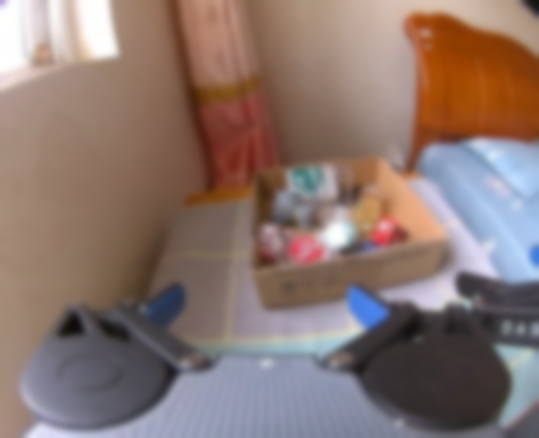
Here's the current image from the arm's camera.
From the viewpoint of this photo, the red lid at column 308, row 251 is 30.8 centimeters away.
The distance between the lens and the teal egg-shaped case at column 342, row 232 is 32.7 centimeters.
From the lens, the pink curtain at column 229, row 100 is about 69.6 centimeters away.
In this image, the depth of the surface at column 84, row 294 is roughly 27.2 centimeters.
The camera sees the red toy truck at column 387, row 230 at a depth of 32.6 centimeters.
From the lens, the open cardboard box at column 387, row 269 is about 27.7 centimeters away.
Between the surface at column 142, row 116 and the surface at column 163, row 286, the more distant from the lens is the surface at column 142, row 116.
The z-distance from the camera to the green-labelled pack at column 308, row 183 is 42.2 centimeters.
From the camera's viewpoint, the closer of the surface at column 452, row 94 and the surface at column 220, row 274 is the surface at column 220, row 274.
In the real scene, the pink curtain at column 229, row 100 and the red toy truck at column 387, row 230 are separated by 60.9 centimeters, point to point.
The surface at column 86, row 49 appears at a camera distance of 24.7 centimeters.
